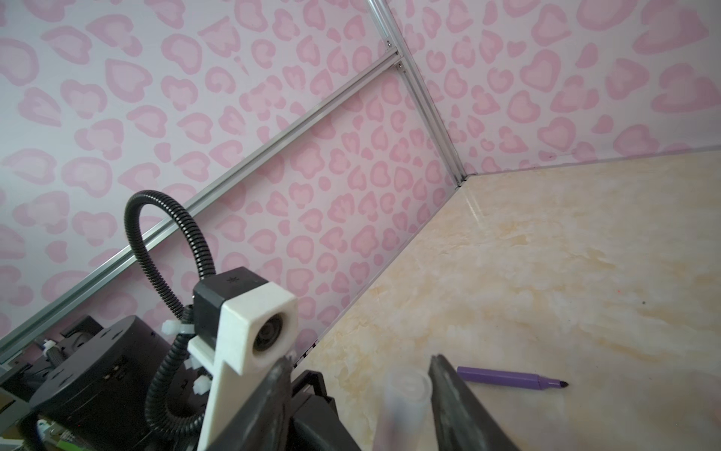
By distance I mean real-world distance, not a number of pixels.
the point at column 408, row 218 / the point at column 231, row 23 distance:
62.9 centimetres
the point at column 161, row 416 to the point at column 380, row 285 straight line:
49.9 centimetres
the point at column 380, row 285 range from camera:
61.7 centimetres
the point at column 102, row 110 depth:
47.5 centimetres
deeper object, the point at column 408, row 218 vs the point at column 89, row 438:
the point at column 408, row 218
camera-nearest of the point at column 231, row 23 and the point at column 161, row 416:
the point at column 161, row 416
